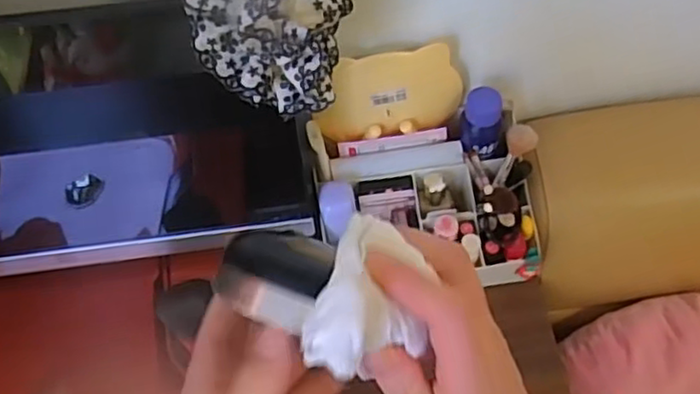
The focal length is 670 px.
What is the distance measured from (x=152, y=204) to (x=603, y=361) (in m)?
0.541

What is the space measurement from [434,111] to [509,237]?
0.152 m

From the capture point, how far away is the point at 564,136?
3.259 feet

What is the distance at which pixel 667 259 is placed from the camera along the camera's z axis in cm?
89.8

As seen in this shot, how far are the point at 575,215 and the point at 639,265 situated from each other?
11.1 cm

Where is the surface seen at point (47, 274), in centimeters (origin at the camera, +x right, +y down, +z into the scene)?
(-31.3, 7.8, 71.0)

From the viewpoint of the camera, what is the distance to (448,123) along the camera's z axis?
2.348 ft

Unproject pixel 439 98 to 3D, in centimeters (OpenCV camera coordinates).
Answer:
(9.3, -10.3, 69.1)

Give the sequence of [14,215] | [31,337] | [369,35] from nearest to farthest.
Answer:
[369,35] < [31,337] < [14,215]

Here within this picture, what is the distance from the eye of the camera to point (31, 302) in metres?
0.705

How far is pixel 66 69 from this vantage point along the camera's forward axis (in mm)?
1949

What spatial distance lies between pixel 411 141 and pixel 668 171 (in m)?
0.390

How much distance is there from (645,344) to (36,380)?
632mm

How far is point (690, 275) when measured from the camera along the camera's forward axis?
88.1cm

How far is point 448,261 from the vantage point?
30.2 cm

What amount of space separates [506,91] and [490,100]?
0.065 metres

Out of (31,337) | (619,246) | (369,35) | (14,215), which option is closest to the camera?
(369,35)

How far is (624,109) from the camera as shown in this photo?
0.908 meters

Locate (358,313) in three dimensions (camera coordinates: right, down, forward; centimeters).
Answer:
(0.3, 4.4, 26.2)

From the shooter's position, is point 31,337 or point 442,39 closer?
point 442,39

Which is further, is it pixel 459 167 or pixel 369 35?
pixel 459 167

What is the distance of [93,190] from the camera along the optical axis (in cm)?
83.5

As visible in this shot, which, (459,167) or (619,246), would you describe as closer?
(459,167)
